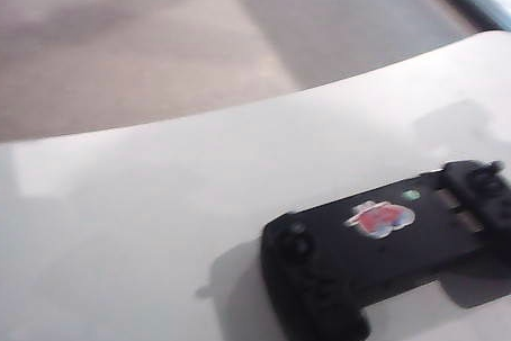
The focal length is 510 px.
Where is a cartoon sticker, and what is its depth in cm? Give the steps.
Position in the image: (376, 218)
Opposite edges: (350, 218), (412, 221)
Size in pixels = √((412 − 350)² + (221 − 218)²) = 62 px
Physical size ≈ 4.7 cm
Distance from the camera = focal length × physical size / size in pixels = 510 × 4.7 / 62 = 38.7 cm
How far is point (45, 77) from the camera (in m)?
1.498
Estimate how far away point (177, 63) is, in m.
1.562
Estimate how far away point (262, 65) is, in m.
1.578
